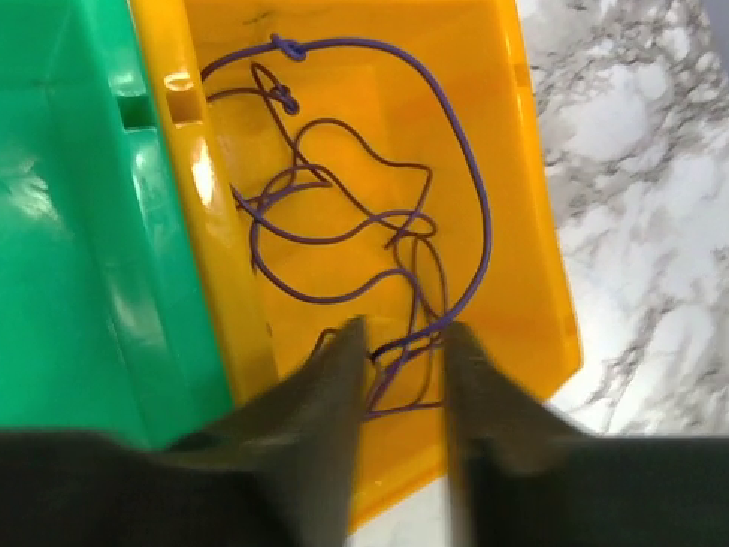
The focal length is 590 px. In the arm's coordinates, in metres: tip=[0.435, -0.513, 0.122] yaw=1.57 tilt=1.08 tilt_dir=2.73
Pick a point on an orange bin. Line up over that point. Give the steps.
Orange bin: pixel (205, 6)
Where the gripper would land: (276, 323)
Gap right in the picture ≈ -0.048 m
Gap up in the picture ≈ 0.078 m
Picture right, in the arm's axes = (cos(yaw), sin(yaw)) = (cos(1.57), sin(1.57)) = (0.001, 1.000)
Picture up, in the arm's axes = (-sin(yaw), cos(yaw)) = (-1.000, 0.001)
Move = gap right × picture right + gap up × picture up = -0.048 × (0.001, 1.000) + 0.078 × (-1.000, 0.001) = (-0.078, -0.048) m
Target = tip + move = (0.435, -0.513) + (-0.078, -0.048) = (0.357, -0.561) m
Length of the move = √((-0.078)² + (-0.048)²) = 0.092 m
Lined up before the move (within 0.02 m)? 0.092 ≥ 0.02, so no
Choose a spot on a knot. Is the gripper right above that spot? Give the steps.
Knot: pixel (298, 53)
Where the gripper would land: (276, 323)
Gap right in the picture ≈ -0.014 m (as if seen from straight overhead; perspective puts the point's pixel right of the landing spot)
Gap up in the picture ≈ 0.084 m
Picture right, in the arm's axes = (cos(yaw), sin(yaw)) = (cos(1.57), sin(1.57)) = (0.001, 1.000)
Picture up, in the arm's axes = (-sin(yaw), cos(yaw)) = (-1.000, 0.001)
Move = gap right × picture right + gap up × picture up = -0.014 × (0.001, 1.000) + 0.084 × (-1.000, 0.001) = (-0.084, -0.014) m
Target = tip + move = (0.435, -0.513) + (-0.084, -0.014) = (0.351, -0.527) m
Length of the move = √((-0.084)² + (-0.014)²) = 0.085 m
Lined up (within 0.02 m)? 0.085 ≥ 0.02, so no
